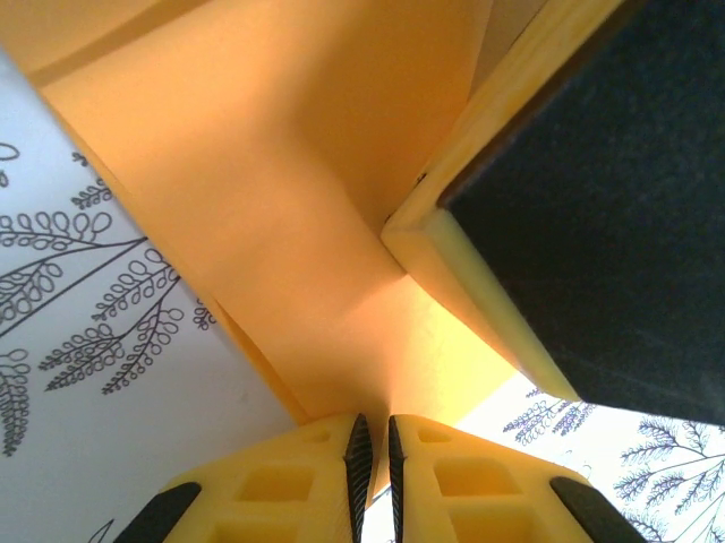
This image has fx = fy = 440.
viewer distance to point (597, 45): 1.3 inches
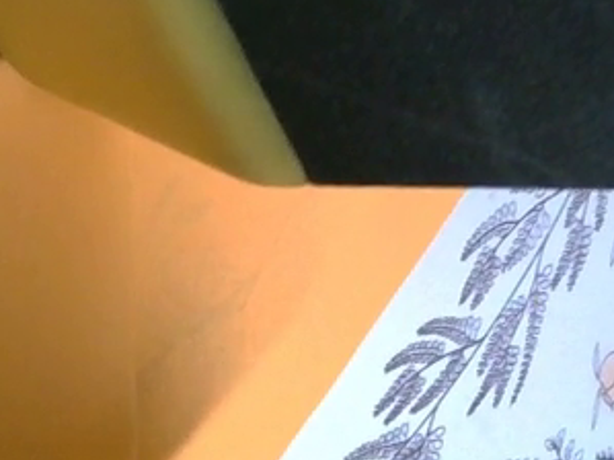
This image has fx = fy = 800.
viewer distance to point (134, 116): 2.8 inches
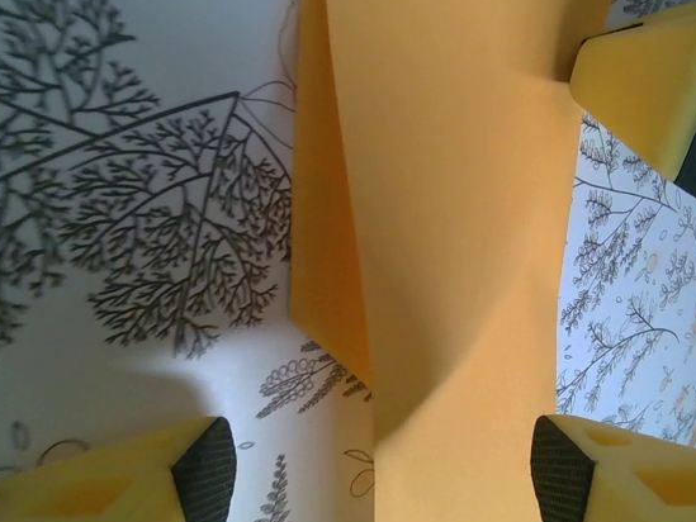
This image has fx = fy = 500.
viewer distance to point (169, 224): 3.3 inches
